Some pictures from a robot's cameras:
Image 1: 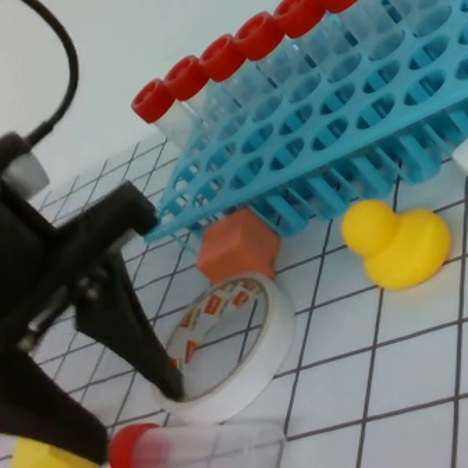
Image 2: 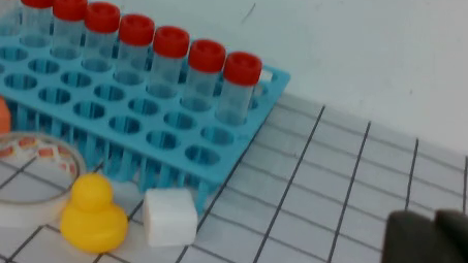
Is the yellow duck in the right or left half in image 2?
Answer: left
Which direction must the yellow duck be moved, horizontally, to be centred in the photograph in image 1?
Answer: left
